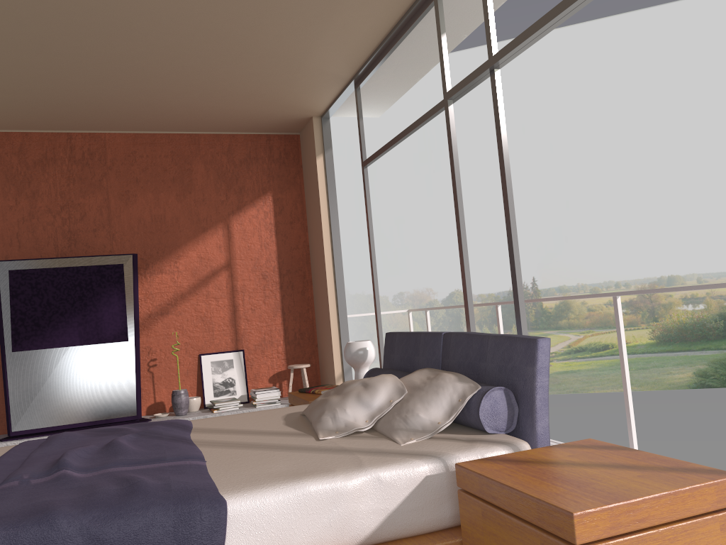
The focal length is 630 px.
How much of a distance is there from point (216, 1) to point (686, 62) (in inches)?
821

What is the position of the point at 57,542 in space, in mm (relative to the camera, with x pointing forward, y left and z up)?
(1775, 862, -762)

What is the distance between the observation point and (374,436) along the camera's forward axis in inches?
106

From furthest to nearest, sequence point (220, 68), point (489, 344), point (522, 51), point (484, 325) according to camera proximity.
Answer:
point (484, 325) → point (220, 68) → point (522, 51) → point (489, 344)

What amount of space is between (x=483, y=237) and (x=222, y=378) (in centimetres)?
1745

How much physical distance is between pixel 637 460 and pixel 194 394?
5202 mm

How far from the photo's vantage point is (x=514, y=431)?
102 inches

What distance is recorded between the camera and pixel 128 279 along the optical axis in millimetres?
5944

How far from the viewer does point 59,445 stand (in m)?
3.01

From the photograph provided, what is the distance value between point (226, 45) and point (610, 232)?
19.1m

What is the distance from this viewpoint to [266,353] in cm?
671

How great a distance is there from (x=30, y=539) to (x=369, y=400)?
1466 mm

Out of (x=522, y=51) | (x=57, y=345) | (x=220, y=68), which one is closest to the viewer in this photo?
(x=522, y=51)

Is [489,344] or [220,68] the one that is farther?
[220,68]

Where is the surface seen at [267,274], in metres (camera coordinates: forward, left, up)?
(6.79, 1.03, -0.03)

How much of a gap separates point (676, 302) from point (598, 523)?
69.8 feet

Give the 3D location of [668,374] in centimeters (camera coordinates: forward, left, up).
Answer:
(2054, -999, -332)

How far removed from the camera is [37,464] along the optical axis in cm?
257

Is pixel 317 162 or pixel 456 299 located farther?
pixel 456 299

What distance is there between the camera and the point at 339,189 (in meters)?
24.8

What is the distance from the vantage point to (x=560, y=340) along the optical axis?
2174 cm

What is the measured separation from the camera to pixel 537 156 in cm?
2218

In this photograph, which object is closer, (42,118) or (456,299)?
(42,118)
